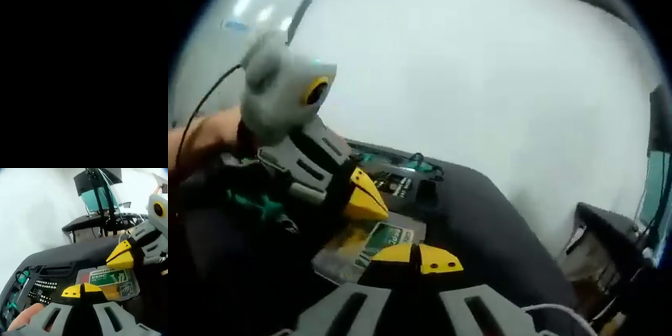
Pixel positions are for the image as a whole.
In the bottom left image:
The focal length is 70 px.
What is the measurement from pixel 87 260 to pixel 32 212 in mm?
717

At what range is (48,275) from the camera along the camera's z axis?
0.555 feet

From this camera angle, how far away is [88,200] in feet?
2.28

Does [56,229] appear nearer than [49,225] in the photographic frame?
No

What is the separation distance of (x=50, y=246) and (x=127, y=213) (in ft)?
2.56

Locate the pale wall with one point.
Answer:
[15,220]

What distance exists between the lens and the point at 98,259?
175mm

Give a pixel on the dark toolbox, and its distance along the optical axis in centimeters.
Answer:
(57, 262), 21.2 centimeters

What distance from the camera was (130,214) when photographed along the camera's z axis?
236 millimetres

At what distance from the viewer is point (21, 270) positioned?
0.27 m

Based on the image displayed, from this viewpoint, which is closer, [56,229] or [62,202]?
[56,229]

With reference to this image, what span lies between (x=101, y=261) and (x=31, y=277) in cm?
21.0

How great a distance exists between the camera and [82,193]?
2.229 ft

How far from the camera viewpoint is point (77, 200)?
1.71 metres

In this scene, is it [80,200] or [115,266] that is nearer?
[115,266]

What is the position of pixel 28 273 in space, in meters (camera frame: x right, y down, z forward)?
(-0.194, 0.075, 0.195)

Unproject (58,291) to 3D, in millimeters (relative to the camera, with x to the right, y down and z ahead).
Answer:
(-48, 77, 123)

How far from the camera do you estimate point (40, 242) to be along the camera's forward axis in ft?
2.07

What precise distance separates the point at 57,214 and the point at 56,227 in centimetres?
23.1
